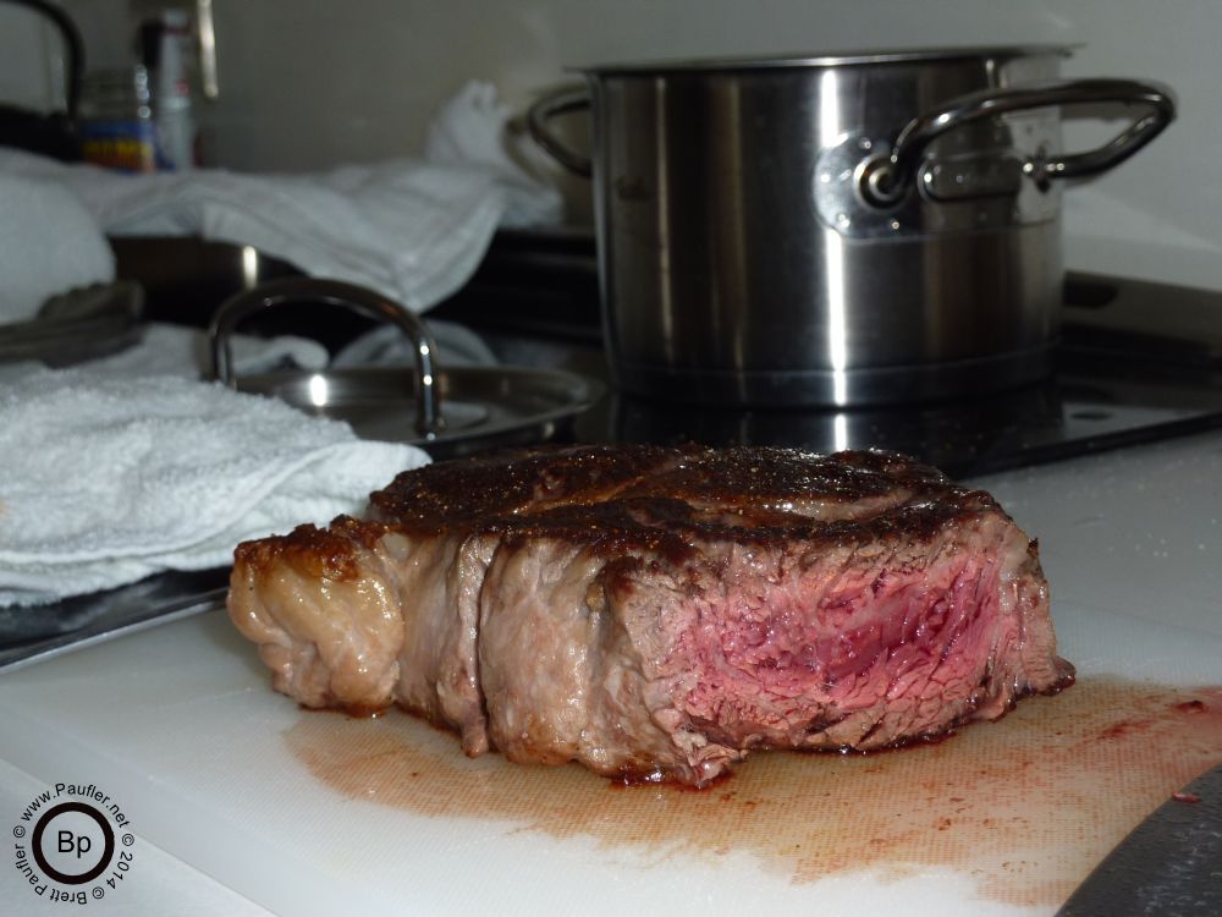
**Estimate the distance that separates the bottle with label at pixel (x=171, y=87) and the stainless steel pot at pixel (x=836, y=218). No need to be exact. Write numbers in words.**
Seventy-three centimetres.

**Along whichever side is longest, how long is the pot handle at pixel (x=1022, y=98)? No need to be exact. Write numbers in words.**
Twelve centimetres.

**Estimate the actual length of the bottle with label at pixel (x=171, y=87). No need to be exact. Write numbers in words.**
Ten centimetres.

